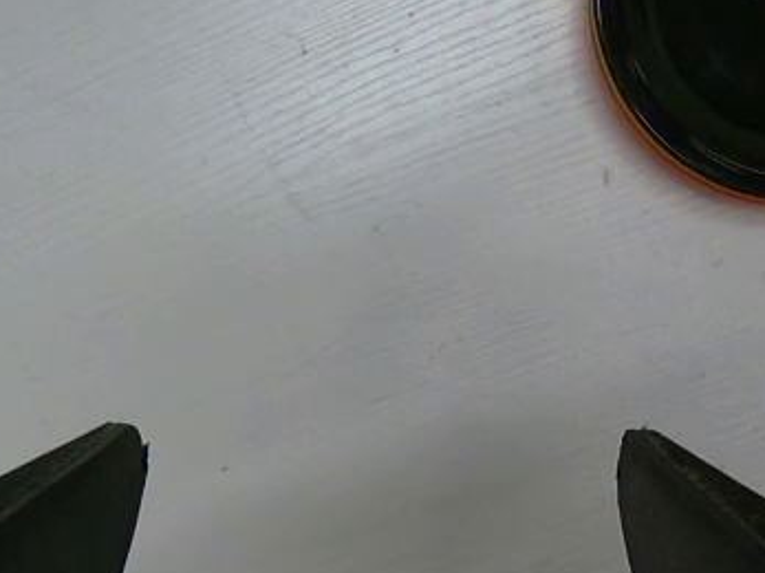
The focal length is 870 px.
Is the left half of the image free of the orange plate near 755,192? yes
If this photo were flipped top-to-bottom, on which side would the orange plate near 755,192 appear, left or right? right
